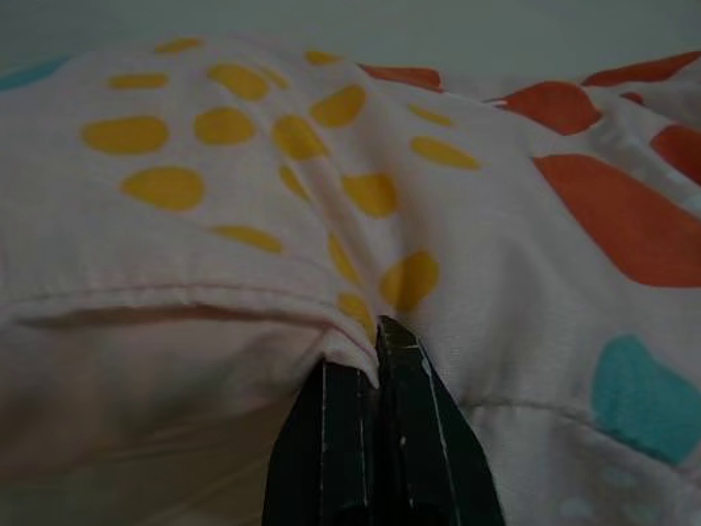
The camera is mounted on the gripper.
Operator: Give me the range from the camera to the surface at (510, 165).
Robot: Close to 5.6 in.
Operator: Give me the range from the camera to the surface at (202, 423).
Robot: Close to 3.7 in.
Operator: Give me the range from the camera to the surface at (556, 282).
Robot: Close to 4.3 in.
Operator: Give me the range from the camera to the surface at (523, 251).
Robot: Close to 4.5 in.
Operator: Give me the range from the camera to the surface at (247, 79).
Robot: Close to 5.6 in.
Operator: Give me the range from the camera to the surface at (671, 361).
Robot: Close to 4.1 in.
